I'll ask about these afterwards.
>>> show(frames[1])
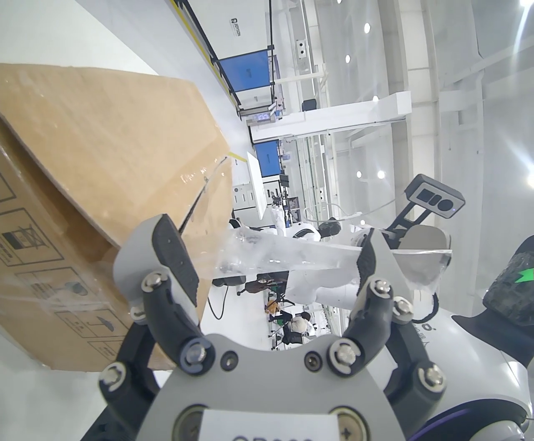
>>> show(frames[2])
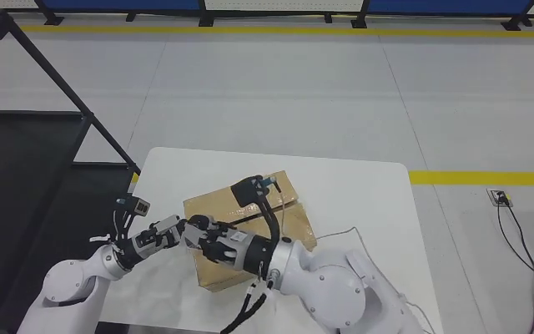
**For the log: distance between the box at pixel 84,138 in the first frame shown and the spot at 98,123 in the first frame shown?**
1.8 centimeters

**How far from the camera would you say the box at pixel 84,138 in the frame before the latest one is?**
10.6 centimeters

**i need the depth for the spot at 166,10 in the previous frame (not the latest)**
188.7 centimeters

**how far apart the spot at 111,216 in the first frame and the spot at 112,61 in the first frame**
42.8 centimeters

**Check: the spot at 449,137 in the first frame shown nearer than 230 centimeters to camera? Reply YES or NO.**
NO

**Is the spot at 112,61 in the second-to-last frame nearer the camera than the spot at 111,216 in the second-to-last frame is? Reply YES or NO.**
NO

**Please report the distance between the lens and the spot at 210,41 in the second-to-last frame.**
297.2 centimeters

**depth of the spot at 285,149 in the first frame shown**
690.4 centimeters

